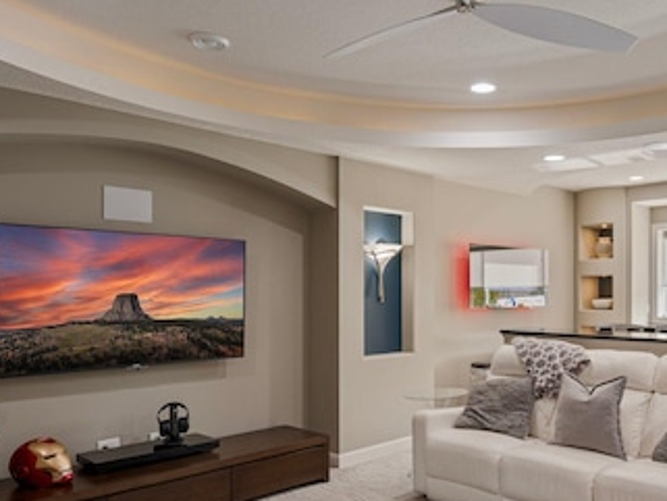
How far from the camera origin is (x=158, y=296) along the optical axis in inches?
179

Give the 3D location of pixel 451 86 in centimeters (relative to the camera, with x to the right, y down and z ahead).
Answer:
(82, -110, 432)

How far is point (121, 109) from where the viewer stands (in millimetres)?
4155

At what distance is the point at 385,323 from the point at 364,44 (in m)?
3.12

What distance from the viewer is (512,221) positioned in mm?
7078

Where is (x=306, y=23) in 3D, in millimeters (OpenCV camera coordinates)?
(-104, -1153, 3482)

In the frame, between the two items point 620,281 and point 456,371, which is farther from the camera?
point 620,281

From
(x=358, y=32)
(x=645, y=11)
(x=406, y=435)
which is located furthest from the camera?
(x=406, y=435)

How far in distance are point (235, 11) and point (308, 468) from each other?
9.86ft

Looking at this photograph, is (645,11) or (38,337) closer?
(645,11)

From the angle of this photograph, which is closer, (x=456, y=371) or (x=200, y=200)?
(x=200, y=200)

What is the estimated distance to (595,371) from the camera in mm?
3845

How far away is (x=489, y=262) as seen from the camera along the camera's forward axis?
651 cm

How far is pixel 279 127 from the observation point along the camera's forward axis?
4.64 meters

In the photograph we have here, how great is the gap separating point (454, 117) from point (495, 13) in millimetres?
2323

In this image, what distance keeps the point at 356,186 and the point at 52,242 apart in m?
2.23

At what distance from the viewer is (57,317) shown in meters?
4.15

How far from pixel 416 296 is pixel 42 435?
3013 mm

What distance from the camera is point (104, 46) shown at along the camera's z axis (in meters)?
4.00

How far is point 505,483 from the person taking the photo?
3460mm

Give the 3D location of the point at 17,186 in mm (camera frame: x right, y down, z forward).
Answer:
(-1801, -346, 4197)

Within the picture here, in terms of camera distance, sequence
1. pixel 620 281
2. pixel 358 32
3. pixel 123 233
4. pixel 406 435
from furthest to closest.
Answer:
pixel 620 281 → pixel 406 435 → pixel 123 233 → pixel 358 32

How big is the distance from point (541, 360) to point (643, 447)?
3.00ft
